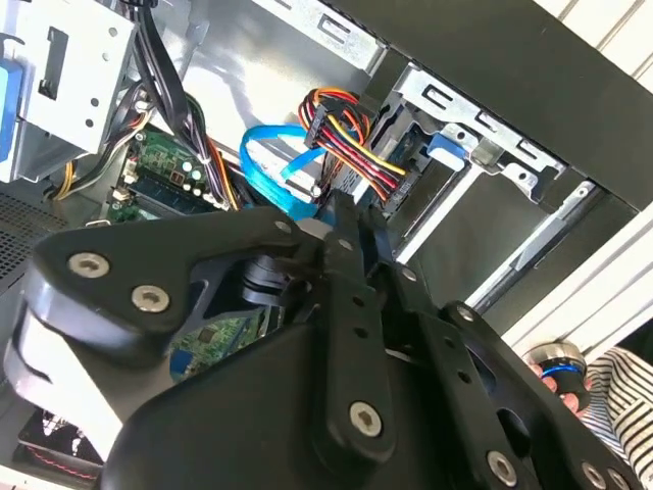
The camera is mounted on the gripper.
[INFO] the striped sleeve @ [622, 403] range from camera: 66.4 cm
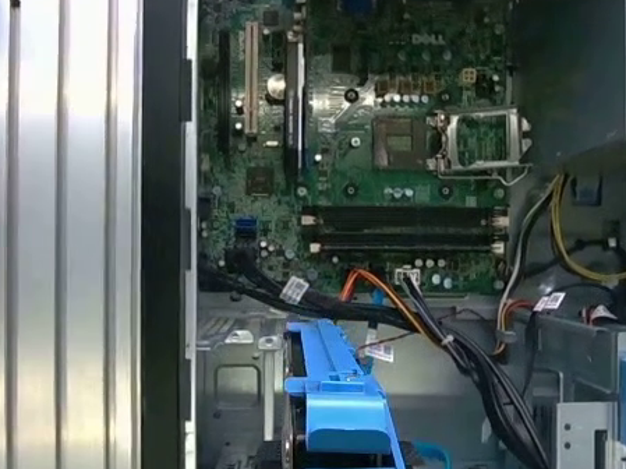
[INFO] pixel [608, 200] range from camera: 46.1 cm
